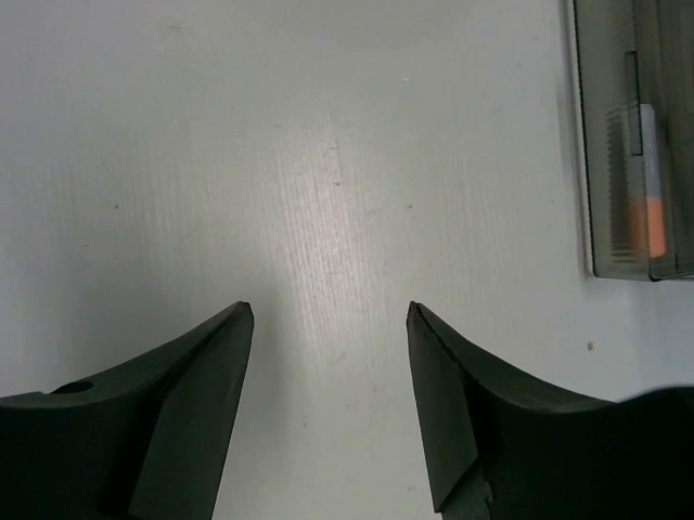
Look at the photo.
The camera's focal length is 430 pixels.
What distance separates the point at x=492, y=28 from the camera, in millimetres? approx. 316 millimetres
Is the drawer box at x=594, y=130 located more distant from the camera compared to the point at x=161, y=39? yes
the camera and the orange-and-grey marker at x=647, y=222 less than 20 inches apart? yes
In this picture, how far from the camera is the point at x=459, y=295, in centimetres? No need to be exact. approx. 31 centimetres
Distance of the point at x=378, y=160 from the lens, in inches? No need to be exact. approx. 12 inches
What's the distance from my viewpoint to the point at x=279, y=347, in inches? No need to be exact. approx. 11 inches
